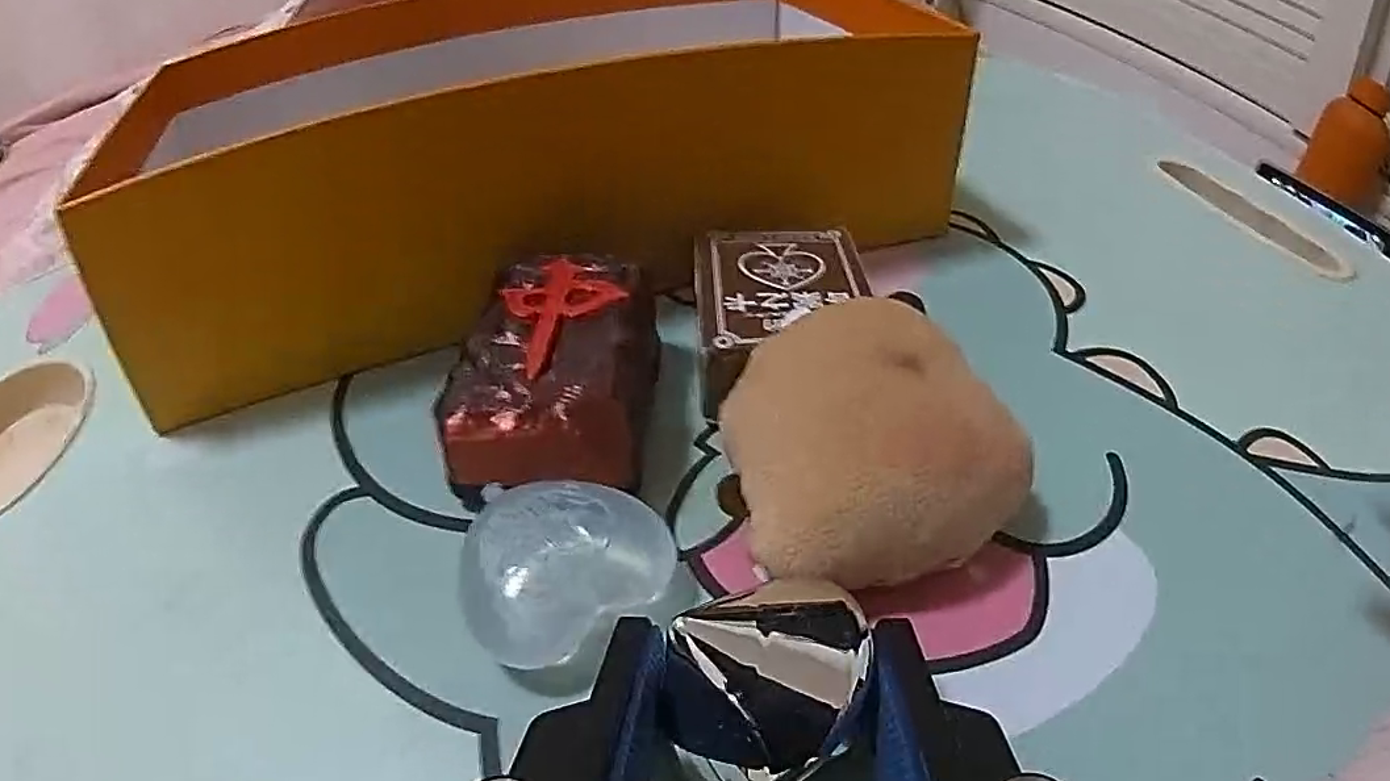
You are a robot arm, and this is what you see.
Q1. the orange container seen at (1348,149) vs the tan plush seen at (880,463), which is further away
A1. orange container

Q2. Seen from the camera, which is farther off, the orange box seen at (311,201) or the brown card box seen at (763,279)?
A2. brown card box

Q3. How wide is the tan plush seen at (880,463) where the fingers would close on it, in cm? Round it. Digits only.
A3. 5

